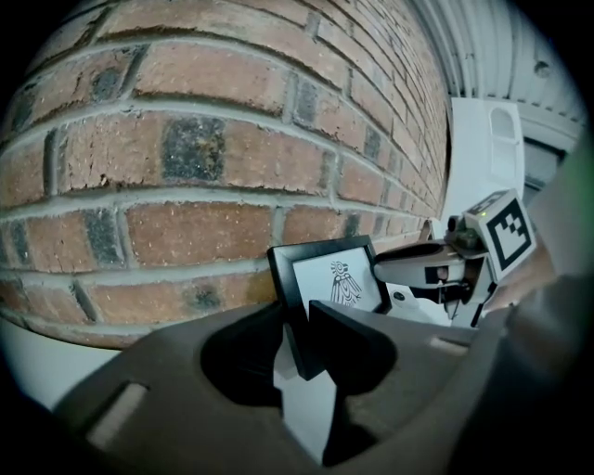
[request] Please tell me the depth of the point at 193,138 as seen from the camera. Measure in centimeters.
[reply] 6.5 centimeters
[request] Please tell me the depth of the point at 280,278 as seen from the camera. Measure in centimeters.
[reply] 10.9 centimeters
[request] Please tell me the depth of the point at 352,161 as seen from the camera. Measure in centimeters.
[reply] 14.4 centimeters
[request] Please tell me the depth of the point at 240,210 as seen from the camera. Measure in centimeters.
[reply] 9.9 centimeters
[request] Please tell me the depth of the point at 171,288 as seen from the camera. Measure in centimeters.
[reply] 8.4 centimeters
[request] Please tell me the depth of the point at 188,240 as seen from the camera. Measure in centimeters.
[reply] 8.4 centimeters
